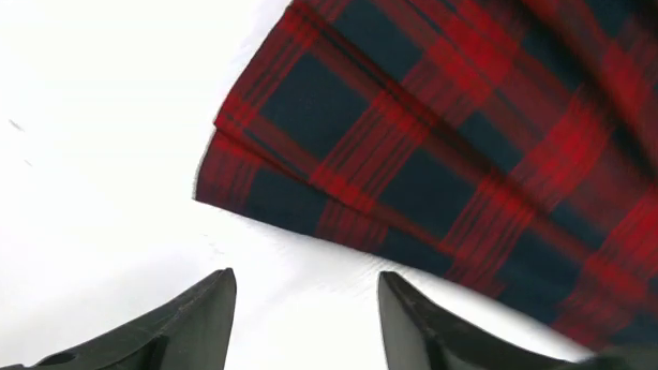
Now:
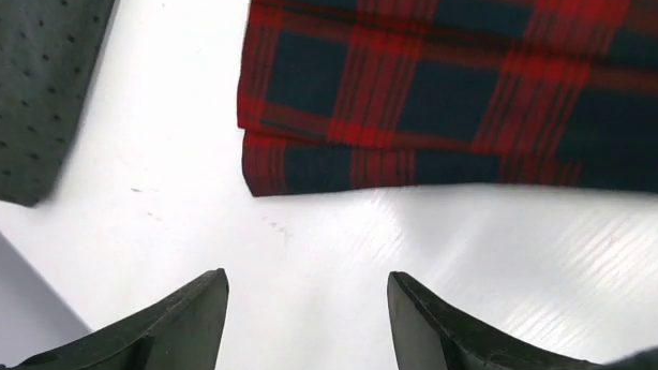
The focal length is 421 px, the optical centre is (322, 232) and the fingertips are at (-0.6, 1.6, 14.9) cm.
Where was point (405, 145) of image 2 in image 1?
[381, 218]
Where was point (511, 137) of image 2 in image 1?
[471, 248]
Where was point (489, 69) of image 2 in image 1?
[470, 182]
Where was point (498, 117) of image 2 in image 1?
[466, 228]
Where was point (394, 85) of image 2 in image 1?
[392, 159]
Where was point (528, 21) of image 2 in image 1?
[518, 164]
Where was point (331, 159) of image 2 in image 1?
[305, 200]
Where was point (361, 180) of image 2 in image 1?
[327, 232]
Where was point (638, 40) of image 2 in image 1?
[572, 210]
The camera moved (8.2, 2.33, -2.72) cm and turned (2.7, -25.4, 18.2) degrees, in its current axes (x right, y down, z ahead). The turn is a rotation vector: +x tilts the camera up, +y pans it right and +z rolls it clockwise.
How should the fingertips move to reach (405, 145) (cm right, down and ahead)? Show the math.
In image 1: (381, 218)
Lens distortion: small
Corrected for the turn = (381, 218) rotated by (-2.7, 25.4, -18.2) degrees = (589, 183)
Parallax in x = 589 - 405 = 184 px
Pixels from centre = 589 - 322 = 267 px
Depth = (focal length * move right - pixels from centre * move ahead) / parallax = (421 * 8.2 - 267 * (-2.72)) / 184 = (3452.2 - (-726.24)) / 184 = 4178.44 / 184 = 22.7 cm
Right of the camera = (x - centre x) * depth / focal length = (405 - 322) * 22.7 / 421 = 4.5 cm
Down from the camera = (y - centre y) * depth / focal length = (145 - 232) * 22.7 / 421 = -4.7 cm
Offset = (right, down, depth) - fingertips = (4.5, -4.7, 22.7) - (-0.6, 1.6, 14.9) = (5.1, -6.3, 7.8) cm
Between the fingers? no
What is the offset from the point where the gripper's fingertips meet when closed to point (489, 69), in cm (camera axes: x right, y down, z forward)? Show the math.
In image 1: (470, 182)
Lens distortion: small
Corrected for the turn = (470, 182) rotated by (-2.7, 25.4, -18.2) degrees = (701, 97)
Parallax in x = 701 - 489 = 212 px
Pixels from centre = 701 - 322 = 379 px
Depth = (focal length * move right - pixels from centre * move ahead) / parallax = (421 * 8.2 - 379 * (-2.72)) / 212 = (3452.2 - (-1030.88)) / 212 = 4483.08 / 212 = 21.1 cm
Right of the camera ≈ 8.5 cm
Down from the camera ≈ -8.3 cm
Offset = (right, down, depth) - fingertips = (8.5, -8.3, 21.1) - (-0.6, 1.6, 14.9) = (9.1, -9.9, 6.2) cm
Between the fingers? no
